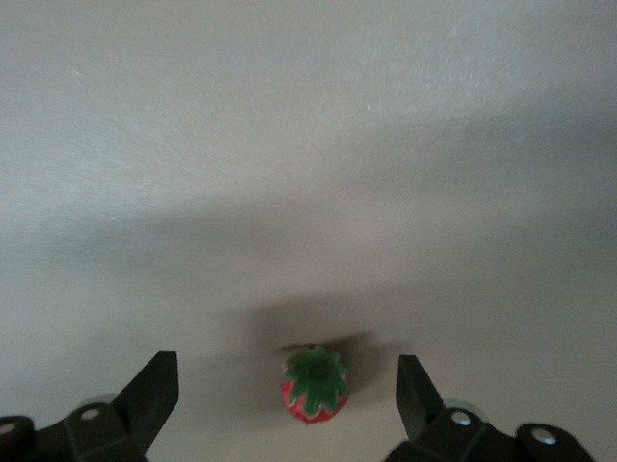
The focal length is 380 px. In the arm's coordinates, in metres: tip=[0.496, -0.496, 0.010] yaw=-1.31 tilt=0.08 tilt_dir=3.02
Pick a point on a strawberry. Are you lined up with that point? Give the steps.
Strawberry: at (313, 384)
Going straight down, the gripper lands at: (288, 376)
Error right in the image ≈ 0.011 m
Error up in the image ≈ -0.001 m
Image right, in the arm's axes = (cos(yaw), sin(yaw)) = (cos(-1.31), sin(-1.31)) = (0.258, -0.966)
Image up, in the arm's axes = (-sin(yaw), cos(yaw)) = (0.966, 0.258)
Move = error right × image right + error up × image up = 0.011 × (0.258, -0.966) + (-0.001) × (0.966, 0.258) = (0.002, -0.011) m
Goal = tip + move = (0.496, -0.496) + (0.002, -0.011) = (0.498, -0.507) m
Distance to move = √(0.002² + (-0.011)²) = 0.011 m
Lined up (within 0.02 m)? 0.011 < 0.02, so yes
